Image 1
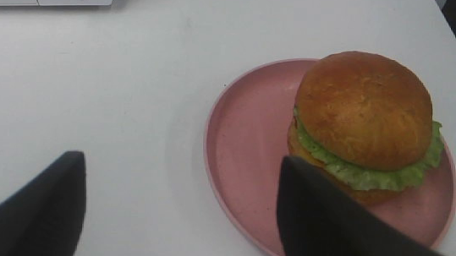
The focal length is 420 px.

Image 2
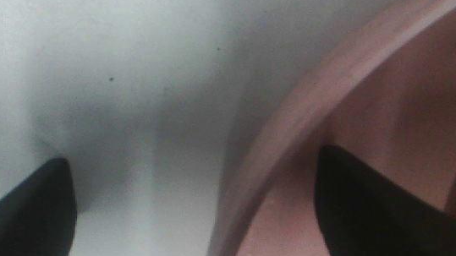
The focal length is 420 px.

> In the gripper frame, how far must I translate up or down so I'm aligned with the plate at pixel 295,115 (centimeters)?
up: 2.1
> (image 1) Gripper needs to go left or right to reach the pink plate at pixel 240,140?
right
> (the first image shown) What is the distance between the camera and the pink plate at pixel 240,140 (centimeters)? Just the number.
40.2
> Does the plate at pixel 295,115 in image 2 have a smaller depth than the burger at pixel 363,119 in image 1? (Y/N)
Y
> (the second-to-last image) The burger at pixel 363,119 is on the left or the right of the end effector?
right
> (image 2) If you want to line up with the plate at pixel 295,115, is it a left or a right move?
right
